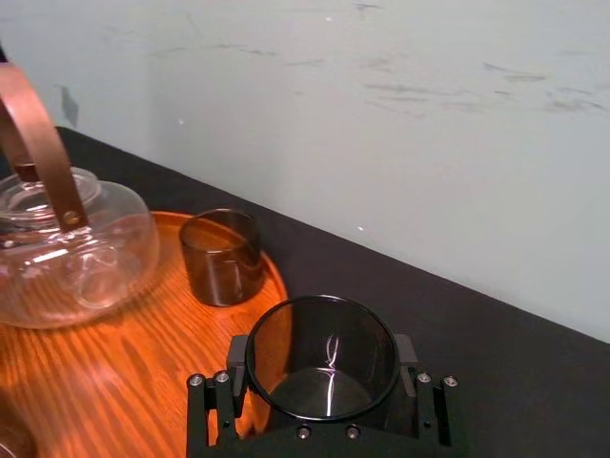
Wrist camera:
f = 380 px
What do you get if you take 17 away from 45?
You get 28.
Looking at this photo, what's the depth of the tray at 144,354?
279mm.
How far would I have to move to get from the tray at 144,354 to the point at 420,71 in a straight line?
310mm.
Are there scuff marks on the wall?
Yes, the wall has several dark scuff marks.
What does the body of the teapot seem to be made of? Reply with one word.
Glass
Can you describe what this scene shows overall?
A dark surface stands against a pale, scuffed wall, with a round wooden tray on it. A clear teapot and a brownish see-through cup are on the tray. In front, a black gripper is holding a dark see-through cup.
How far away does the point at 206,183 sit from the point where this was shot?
553mm.
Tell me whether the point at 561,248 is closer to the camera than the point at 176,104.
Yes.
